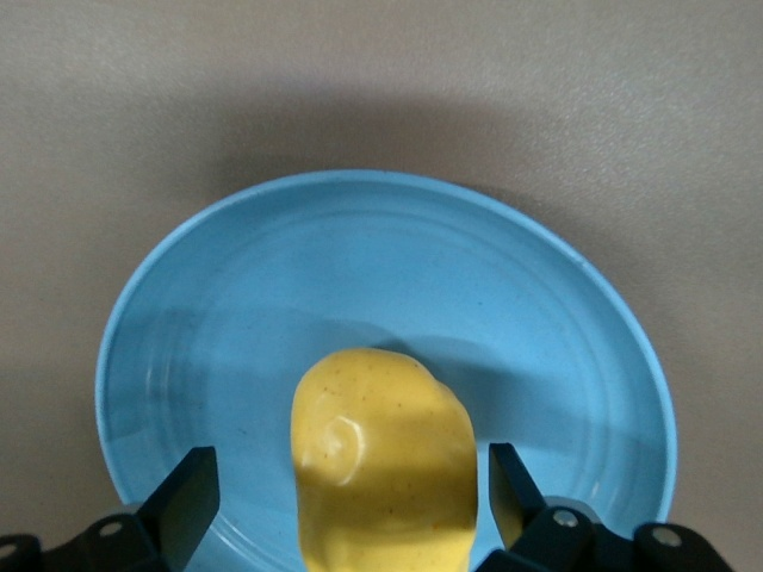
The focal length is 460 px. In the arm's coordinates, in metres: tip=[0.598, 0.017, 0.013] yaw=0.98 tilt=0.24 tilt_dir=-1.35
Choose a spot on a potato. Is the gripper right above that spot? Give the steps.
Potato: at (383, 459)
Where the gripper would land: (354, 455)
Gap right in the picture ≈ 0.015 m
Gap up in the picture ≈ 0.016 m
Picture right, in the arm's axes = (cos(yaw), sin(yaw)) = (cos(0.98), sin(0.98)) = (0.557, 0.830)
Picture up, in the arm's axes = (-sin(yaw), cos(yaw)) = (-0.830, 0.557)
Move = gap right × picture right + gap up × picture up = 0.015 × (0.557, 0.830) + 0.016 × (-0.830, 0.557) = (-0.005, 0.021) m
Target = tip + move = (0.598, 0.017) + (-0.005, 0.021) = (0.593, 0.038) m
Length of the move = √((-0.005)² + 0.021²) = 0.022 m
Lined up (within 0.02 m)? 0.022 ≥ 0.02, so no
